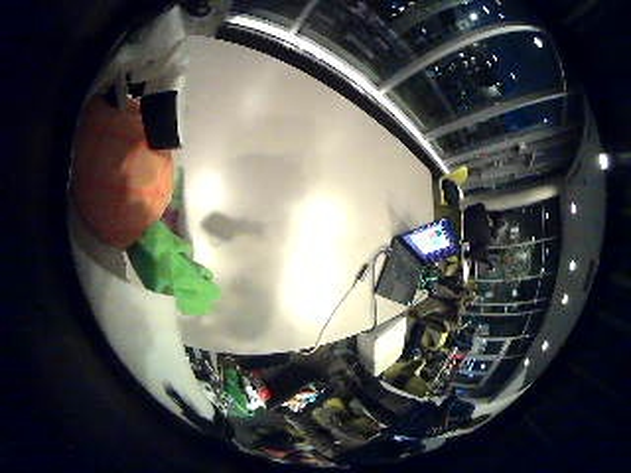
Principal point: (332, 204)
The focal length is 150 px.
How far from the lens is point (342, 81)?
1294 millimetres

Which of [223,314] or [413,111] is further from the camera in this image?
[413,111]

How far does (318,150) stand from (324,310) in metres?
0.49

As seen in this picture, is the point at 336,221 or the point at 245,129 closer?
the point at 245,129

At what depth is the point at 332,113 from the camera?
517 millimetres

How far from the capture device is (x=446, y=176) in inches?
72.83

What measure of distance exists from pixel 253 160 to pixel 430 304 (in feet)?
5.96

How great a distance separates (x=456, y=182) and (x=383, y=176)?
2233 mm

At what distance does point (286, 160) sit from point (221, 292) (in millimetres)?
364

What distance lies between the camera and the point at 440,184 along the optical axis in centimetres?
183.8

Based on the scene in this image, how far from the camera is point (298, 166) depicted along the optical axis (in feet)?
1.33

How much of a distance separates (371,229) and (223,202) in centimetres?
47.2

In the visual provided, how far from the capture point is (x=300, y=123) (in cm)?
43.0

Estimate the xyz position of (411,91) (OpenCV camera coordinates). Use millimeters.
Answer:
(1159, -1622, 1783)

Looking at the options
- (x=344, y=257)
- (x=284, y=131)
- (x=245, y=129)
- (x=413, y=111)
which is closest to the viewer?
(x=245, y=129)

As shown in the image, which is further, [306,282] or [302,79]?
[302,79]

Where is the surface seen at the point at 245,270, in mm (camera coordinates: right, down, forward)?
(-201, 164, 280)

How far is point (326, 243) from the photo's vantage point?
416 mm

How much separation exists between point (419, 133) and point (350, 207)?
229.9 cm

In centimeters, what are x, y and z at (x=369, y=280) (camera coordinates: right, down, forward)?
(12.7, 30.2, 49.0)

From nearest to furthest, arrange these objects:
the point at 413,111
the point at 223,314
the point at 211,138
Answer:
the point at 223,314 < the point at 211,138 < the point at 413,111

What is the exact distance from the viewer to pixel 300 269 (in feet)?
1.17

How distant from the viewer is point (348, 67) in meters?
1.28
